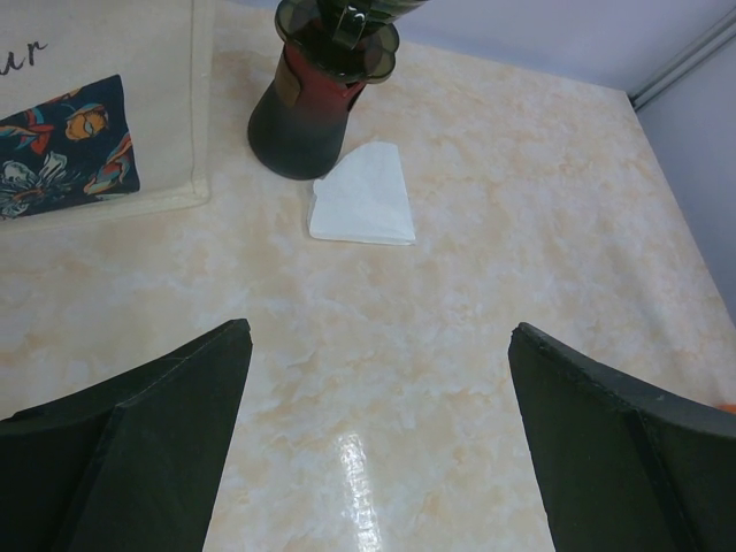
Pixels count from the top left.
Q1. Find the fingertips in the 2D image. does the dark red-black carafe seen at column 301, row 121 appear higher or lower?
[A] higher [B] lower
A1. A

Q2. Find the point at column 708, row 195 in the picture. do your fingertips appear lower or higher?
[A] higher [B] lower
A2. B

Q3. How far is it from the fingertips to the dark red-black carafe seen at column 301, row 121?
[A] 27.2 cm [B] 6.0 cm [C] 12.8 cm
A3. A

